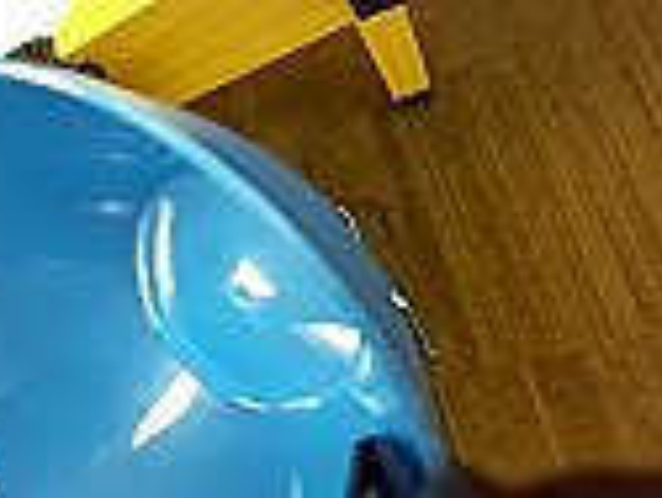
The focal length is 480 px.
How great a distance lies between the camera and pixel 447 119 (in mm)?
1026

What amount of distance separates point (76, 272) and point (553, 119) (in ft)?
3.167

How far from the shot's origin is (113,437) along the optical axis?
0.661 ft

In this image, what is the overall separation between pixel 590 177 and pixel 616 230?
0.112 m

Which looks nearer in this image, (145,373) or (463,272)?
(145,373)

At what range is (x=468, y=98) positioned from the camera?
1.010 metres

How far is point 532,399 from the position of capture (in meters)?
0.967

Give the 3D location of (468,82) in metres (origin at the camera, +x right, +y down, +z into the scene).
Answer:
(0.289, -0.351, 1.010)

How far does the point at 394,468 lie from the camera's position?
135 millimetres

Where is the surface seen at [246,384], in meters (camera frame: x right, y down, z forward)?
(-0.037, 0.059, 0.207)

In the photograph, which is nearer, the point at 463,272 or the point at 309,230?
the point at 309,230

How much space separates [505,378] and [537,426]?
108mm

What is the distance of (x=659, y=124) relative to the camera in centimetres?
88.8

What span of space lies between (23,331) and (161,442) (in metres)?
0.073

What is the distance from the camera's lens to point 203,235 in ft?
0.645

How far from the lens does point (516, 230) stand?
97.8 cm

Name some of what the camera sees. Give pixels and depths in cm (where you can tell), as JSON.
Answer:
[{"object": "bright blue bowl", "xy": [119, 294], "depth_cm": 20.9}, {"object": "yellow table leg", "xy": [389, 45]}]

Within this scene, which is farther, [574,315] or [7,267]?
[574,315]
